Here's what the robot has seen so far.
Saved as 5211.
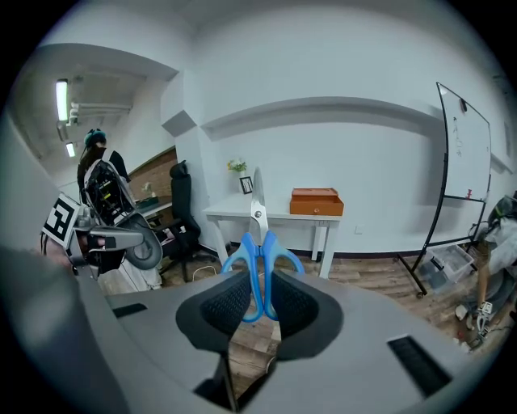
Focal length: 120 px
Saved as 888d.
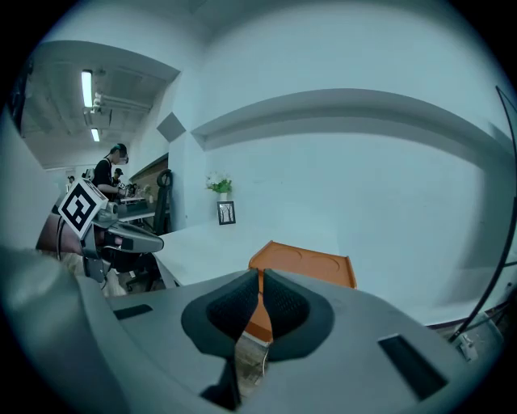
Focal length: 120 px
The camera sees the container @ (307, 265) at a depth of 24.7 centimetres.
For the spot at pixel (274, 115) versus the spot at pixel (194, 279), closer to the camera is the spot at pixel (194, 279).
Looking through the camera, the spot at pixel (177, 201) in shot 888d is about 81.4 centimetres away.
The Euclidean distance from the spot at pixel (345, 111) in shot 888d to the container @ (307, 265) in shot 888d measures 60.2 centimetres.
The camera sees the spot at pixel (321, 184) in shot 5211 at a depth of 76.3 centimetres.
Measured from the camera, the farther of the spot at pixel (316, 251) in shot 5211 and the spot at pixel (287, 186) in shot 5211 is the spot at pixel (316, 251) in shot 5211.
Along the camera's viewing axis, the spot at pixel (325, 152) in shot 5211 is 68.0 centimetres out.
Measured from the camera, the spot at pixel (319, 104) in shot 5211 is 56.9 centimetres away.
